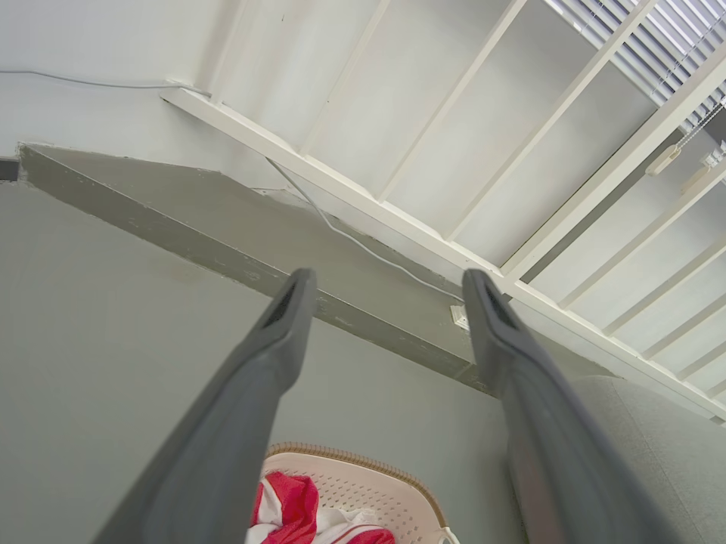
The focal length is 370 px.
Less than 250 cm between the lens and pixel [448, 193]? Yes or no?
Yes
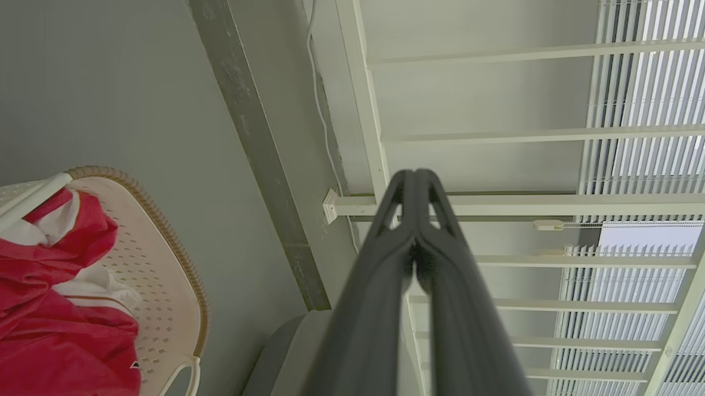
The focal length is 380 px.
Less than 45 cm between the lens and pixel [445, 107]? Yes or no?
No
